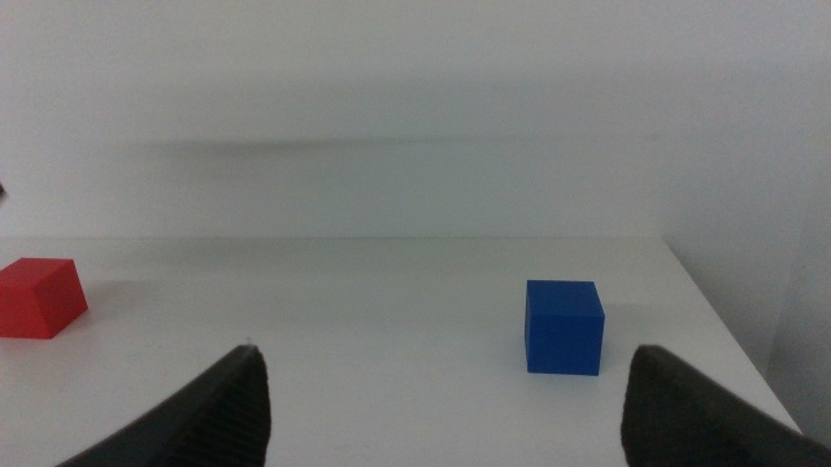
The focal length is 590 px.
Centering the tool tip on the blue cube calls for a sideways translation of 99 mm right.
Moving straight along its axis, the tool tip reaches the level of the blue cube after 271 mm.
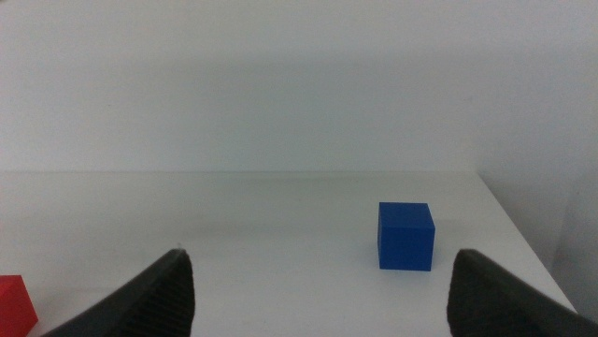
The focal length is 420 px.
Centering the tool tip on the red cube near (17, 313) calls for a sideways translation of 238 mm left.
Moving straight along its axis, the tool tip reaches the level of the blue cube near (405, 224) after 271 mm.
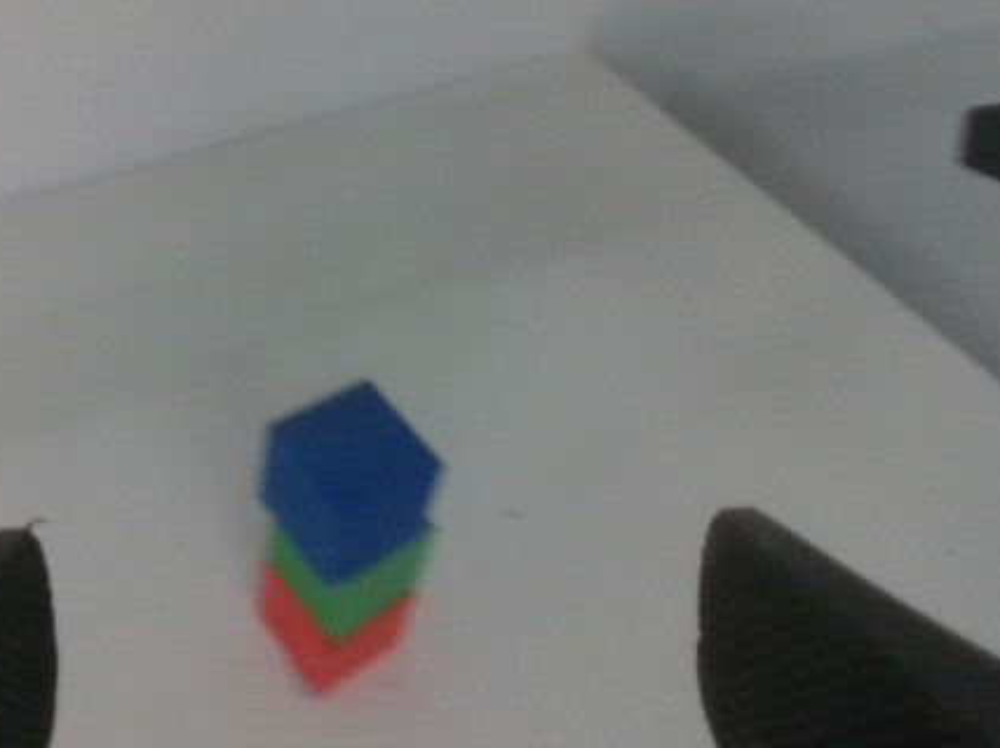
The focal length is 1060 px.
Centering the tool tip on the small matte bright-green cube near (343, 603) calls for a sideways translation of 3 mm left.
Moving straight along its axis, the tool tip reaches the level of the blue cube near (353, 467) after 259 mm.
